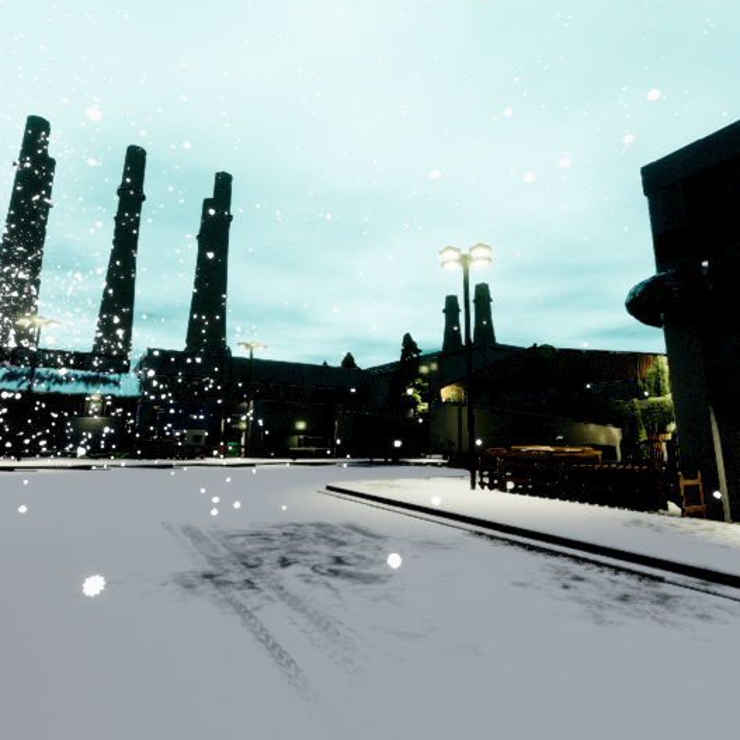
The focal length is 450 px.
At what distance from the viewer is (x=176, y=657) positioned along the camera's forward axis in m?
4.63

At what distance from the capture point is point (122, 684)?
413 centimetres

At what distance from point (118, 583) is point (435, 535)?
668 centimetres

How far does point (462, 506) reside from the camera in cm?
1376

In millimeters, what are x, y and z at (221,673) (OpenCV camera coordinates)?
(-1420, 2873, 4364)

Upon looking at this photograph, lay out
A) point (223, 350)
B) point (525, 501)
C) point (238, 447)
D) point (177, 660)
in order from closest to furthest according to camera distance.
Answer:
point (177, 660) → point (525, 501) → point (238, 447) → point (223, 350)

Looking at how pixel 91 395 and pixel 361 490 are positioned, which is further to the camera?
pixel 91 395

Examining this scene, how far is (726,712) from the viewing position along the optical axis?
401cm

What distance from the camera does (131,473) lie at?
25614 millimetres

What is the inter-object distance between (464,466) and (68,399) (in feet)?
129

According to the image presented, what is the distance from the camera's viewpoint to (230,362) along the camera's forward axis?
46021 mm

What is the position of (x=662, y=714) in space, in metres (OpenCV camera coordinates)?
(2.41, 2.85, 3.96)

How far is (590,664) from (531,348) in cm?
3718

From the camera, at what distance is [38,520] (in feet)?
38.1

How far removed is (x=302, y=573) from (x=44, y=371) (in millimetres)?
47355

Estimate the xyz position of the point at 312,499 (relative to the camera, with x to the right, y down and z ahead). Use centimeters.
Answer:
(-213, 472, 1661)

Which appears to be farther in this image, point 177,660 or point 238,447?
point 238,447

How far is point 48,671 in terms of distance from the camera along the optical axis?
4.31 meters

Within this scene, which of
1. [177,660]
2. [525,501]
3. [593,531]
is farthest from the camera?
[525,501]

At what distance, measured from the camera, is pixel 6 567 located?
749cm

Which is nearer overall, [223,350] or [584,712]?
[584,712]

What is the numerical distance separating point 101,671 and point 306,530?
6949 mm

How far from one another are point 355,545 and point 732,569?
6.39 m
